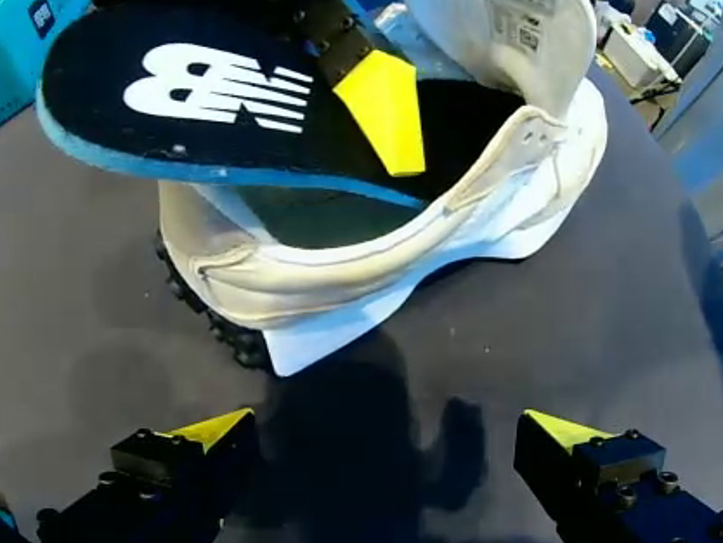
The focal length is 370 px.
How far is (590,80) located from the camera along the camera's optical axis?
292mm

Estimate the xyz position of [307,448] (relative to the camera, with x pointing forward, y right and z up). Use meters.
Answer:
(0.168, -0.028, -0.088)

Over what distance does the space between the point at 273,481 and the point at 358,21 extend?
201mm

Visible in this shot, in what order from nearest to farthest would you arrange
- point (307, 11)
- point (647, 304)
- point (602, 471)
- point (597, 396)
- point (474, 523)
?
point (602, 471), point (307, 11), point (474, 523), point (597, 396), point (647, 304)

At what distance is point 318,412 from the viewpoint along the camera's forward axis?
0.175m

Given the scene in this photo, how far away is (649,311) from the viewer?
7.94 inches

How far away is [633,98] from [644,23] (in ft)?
2.127

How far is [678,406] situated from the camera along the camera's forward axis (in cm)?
17.6

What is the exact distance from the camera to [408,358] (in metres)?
0.187

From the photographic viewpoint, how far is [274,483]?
0.160 metres

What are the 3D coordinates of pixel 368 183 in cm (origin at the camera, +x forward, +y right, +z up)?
(10.1, 0.2, 2.5)

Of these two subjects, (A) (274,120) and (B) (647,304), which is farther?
(B) (647,304)

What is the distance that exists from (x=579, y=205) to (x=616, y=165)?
0.075 m

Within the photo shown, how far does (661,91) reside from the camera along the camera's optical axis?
1423 mm

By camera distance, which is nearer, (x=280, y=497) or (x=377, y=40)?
(x=377, y=40)

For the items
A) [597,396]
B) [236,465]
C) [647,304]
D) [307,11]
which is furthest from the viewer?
[647,304]

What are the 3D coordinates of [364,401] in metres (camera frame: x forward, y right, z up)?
(0.178, 0.001, -0.066)

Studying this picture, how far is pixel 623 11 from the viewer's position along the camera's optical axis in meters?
1.431

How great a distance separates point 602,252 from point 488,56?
6.43 inches

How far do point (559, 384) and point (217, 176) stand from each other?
0.661 ft

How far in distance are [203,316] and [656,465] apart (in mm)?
208

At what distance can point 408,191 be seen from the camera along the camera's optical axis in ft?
0.364

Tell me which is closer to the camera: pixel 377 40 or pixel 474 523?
pixel 377 40
